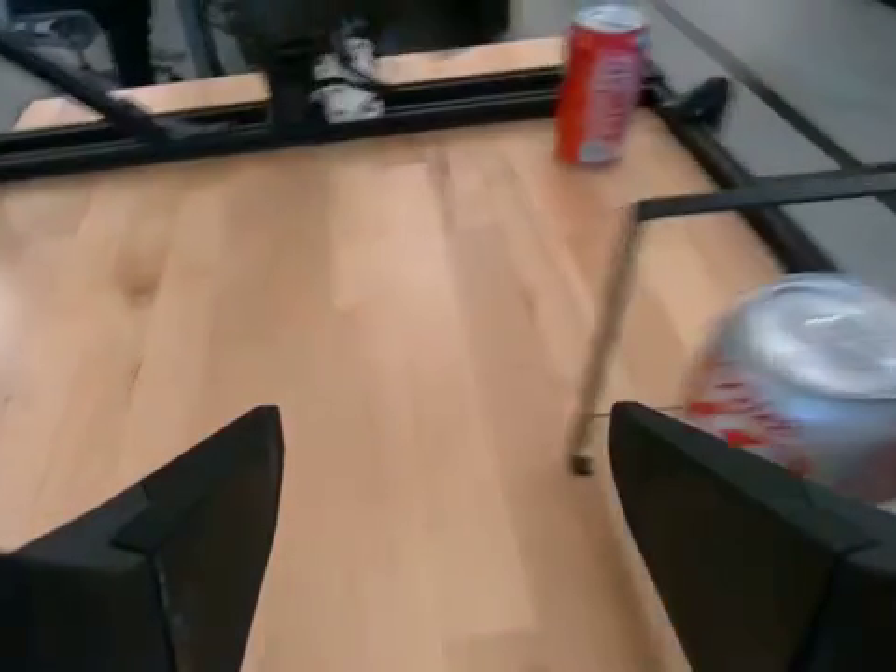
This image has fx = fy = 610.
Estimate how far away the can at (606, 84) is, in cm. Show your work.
True size ≈ 6.1 cm
Opposite edges: (565, 78), (639, 90)
Size in the image = √((639 − 565)² + (90 − 78)²) = 75 px
Distance = focal length × true size ÷ size in the image = 610 × 6.1 ÷ 75 = 49.6 cm
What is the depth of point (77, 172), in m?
0.63
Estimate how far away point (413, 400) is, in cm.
39.4
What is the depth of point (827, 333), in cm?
18.9
